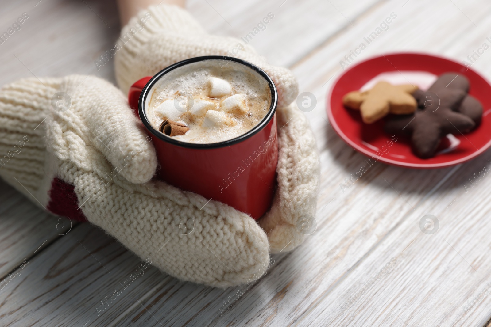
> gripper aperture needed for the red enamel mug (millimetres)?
85 mm
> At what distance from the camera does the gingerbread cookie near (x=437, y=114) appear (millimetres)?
478 mm
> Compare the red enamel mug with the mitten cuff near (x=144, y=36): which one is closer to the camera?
the red enamel mug
